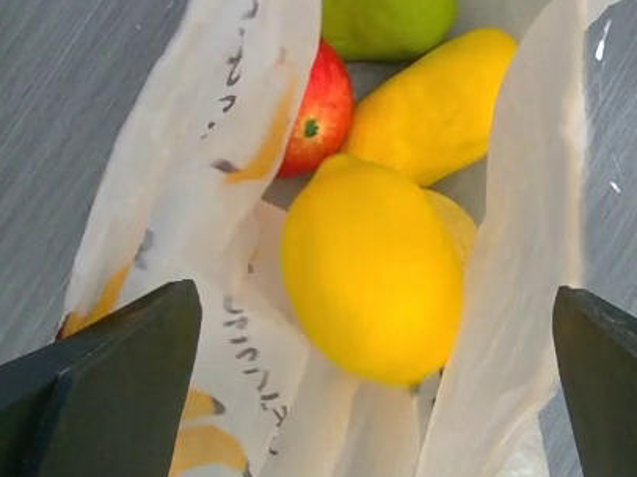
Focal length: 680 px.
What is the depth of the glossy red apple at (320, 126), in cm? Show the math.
True size ≈ 5.6 cm
Edge pixels: (305, 173), (342, 62)
Size in the image = √((342 - 305)² + (173 - 62)²) = 117 px
Depth = focal length × true size / size in the image = 680 × 5.6 / 117 = 32.5 cm
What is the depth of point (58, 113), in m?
0.369
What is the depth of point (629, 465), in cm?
10.2
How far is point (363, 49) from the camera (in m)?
0.356
